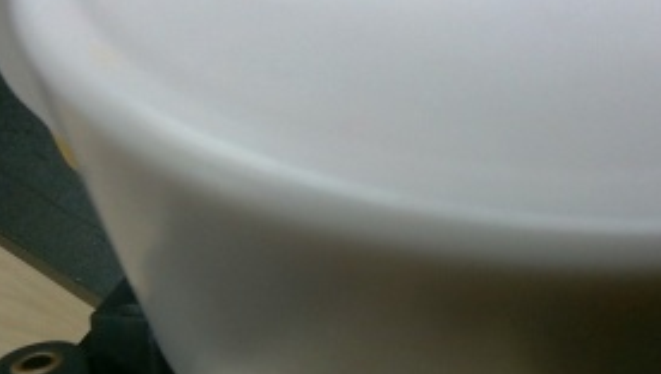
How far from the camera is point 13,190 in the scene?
20.3cm

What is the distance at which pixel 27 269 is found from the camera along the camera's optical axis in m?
0.41

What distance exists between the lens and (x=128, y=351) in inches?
2.88

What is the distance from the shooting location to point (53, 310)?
389 millimetres

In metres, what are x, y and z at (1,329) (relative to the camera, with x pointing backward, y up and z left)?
(-0.375, -0.106, 0.244)

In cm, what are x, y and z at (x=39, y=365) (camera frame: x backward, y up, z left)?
(-6.8, -2.4, 3.9)

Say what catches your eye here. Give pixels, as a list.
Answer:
- tub (444,178)

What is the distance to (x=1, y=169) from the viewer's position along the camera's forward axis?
0.688 feet

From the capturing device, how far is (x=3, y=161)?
0.696 ft

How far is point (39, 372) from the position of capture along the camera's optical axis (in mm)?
65

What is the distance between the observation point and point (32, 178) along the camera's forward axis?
0.21 metres
